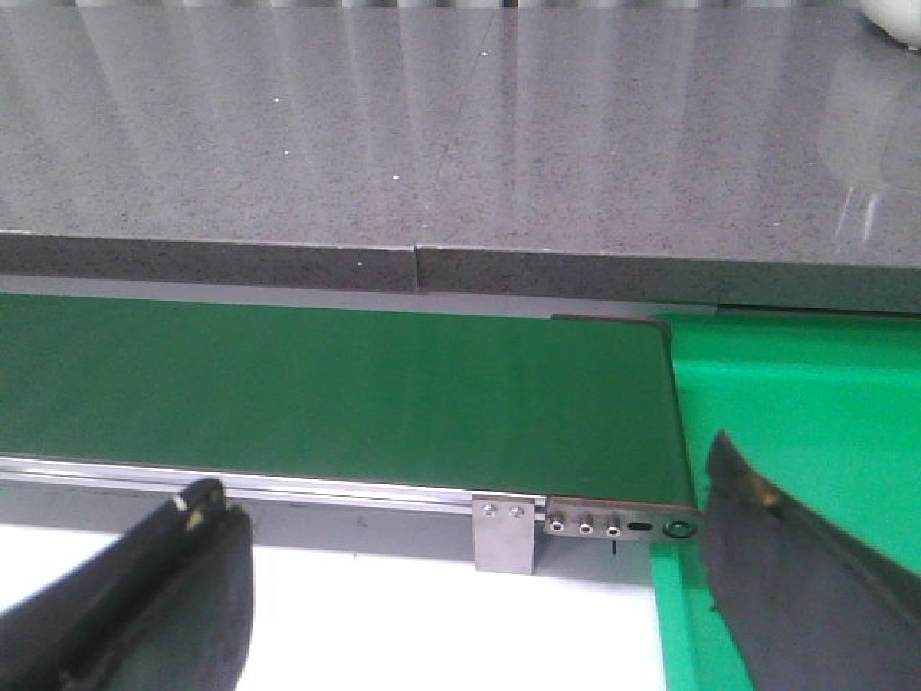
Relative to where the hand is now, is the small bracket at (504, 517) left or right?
Right.

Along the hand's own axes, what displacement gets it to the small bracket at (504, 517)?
2.1 cm to the right / 15.8 cm down / 22.5 cm forward.

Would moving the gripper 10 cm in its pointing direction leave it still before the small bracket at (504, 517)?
Yep.

